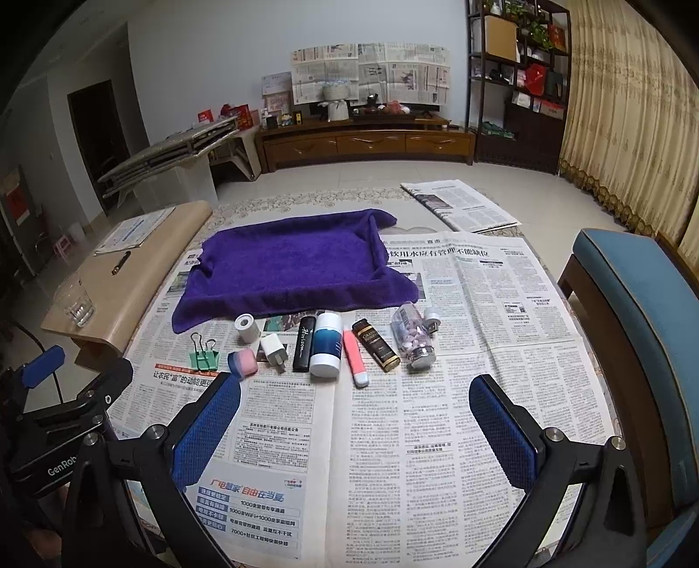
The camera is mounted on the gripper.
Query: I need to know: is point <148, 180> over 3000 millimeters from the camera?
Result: No.
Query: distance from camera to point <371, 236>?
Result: That's 46.4 centimeters.
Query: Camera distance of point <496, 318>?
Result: It's about 35.0 centimeters away.
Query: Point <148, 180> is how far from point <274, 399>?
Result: About 171.6 centimeters, straight-line.
